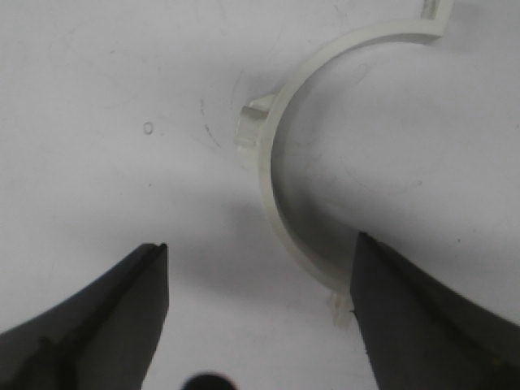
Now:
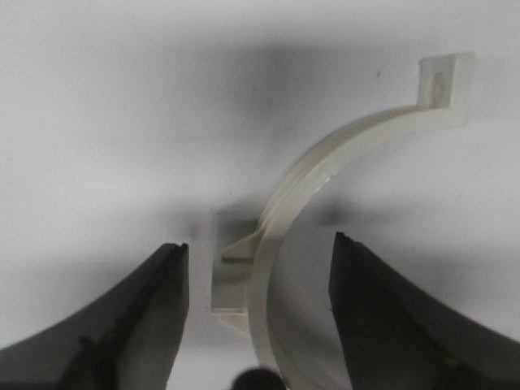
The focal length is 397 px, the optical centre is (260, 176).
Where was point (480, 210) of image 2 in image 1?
out of view
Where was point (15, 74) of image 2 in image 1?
out of view
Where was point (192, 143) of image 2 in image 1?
out of view
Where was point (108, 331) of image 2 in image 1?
on the gripper
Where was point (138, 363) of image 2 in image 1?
on the gripper
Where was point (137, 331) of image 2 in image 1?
on the gripper
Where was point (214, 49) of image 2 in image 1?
out of view
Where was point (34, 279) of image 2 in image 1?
out of view
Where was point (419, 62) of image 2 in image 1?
out of view
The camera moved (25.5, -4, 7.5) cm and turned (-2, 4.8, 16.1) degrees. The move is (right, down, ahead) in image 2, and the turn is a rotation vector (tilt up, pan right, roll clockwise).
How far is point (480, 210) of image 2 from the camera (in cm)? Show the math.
Match in image 1: out of view, so can't triangulate
Depth ≈ 14.5 cm
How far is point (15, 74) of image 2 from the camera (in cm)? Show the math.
Match in image 1: out of view, so can't triangulate
Depth ≈ 12.5 cm
